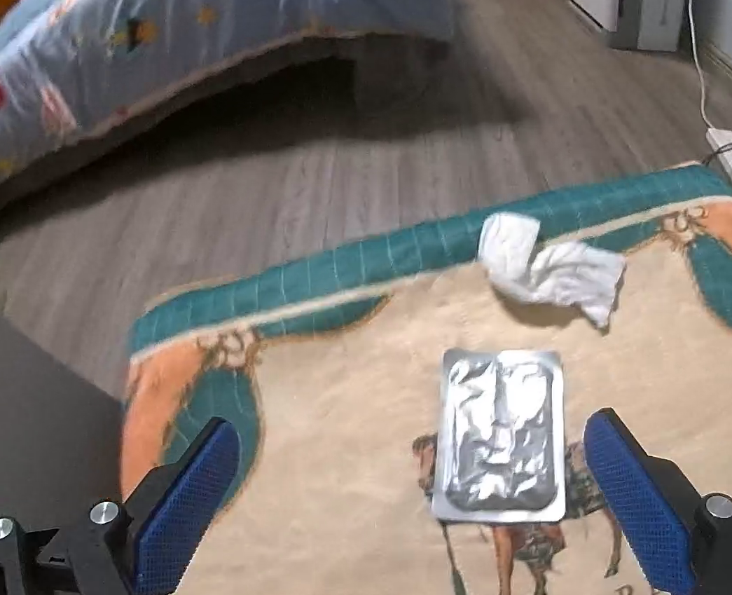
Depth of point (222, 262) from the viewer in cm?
It's about 69.2cm away.
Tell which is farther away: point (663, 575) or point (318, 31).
The farther one is point (318, 31).
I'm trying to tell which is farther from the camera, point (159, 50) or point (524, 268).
My answer is point (159, 50).
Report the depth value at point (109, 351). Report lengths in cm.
64.9cm or so.
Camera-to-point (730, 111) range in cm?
Approximately 65.6cm.
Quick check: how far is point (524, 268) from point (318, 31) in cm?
65.1cm or so.
